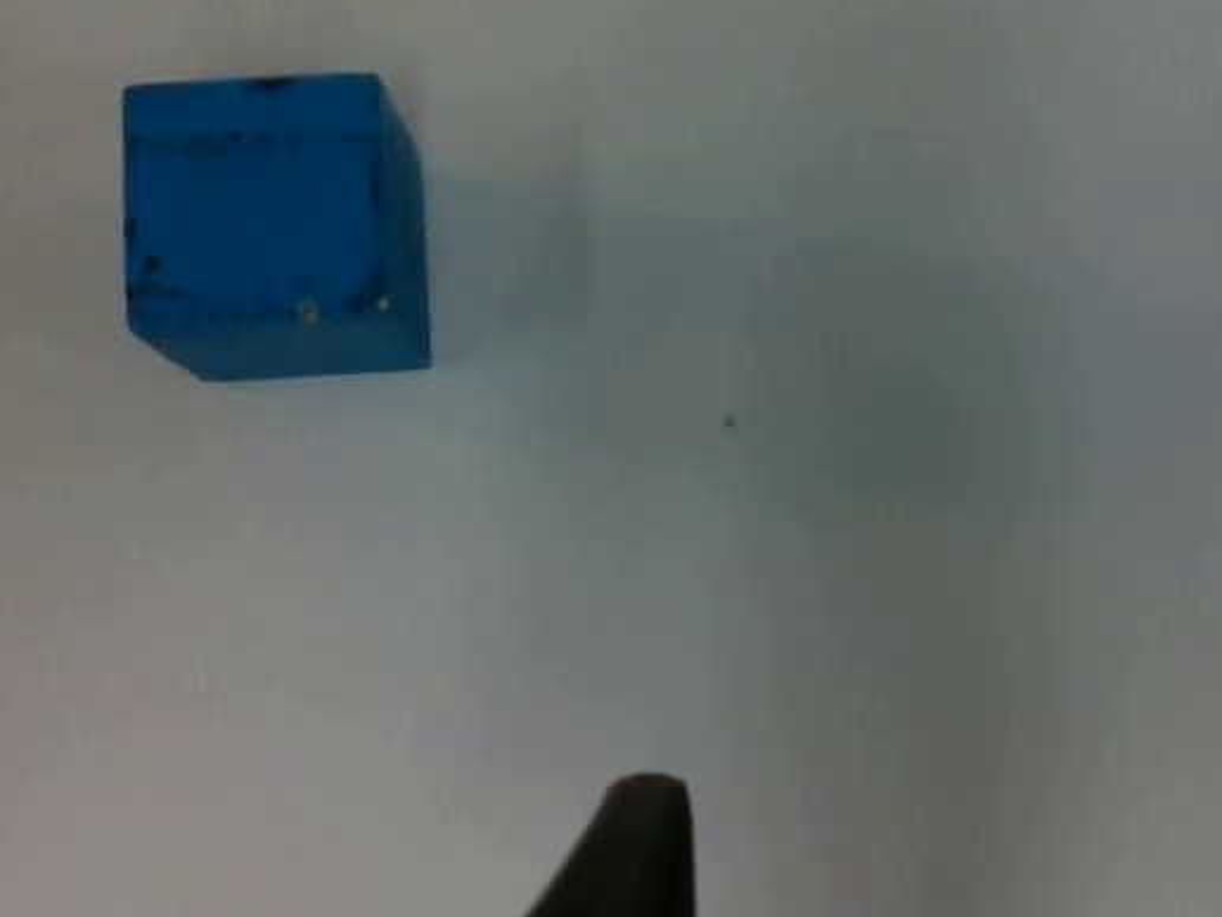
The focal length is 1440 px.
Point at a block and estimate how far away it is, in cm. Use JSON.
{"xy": [273, 226], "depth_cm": 28.4}
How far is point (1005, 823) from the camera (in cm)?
32.4
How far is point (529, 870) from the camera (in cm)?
31.7
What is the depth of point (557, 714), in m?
0.32
